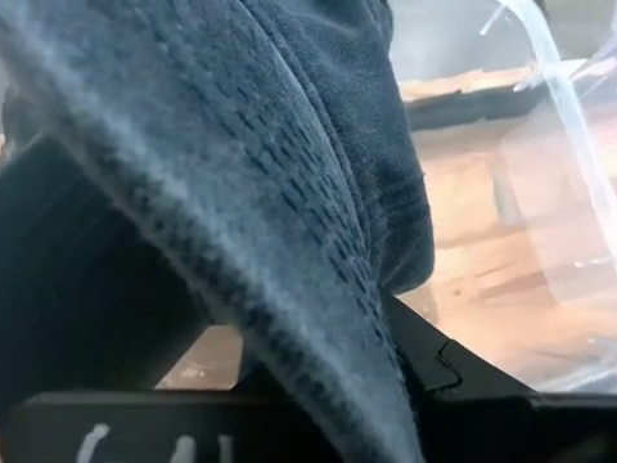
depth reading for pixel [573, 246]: 31 centimetres.
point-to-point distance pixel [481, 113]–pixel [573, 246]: 13 centimetres.
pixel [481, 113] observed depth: 33 centimetres.
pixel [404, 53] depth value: 34 centimetres.
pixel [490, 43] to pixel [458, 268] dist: 20 centimetres.
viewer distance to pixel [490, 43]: 35 centimetres.
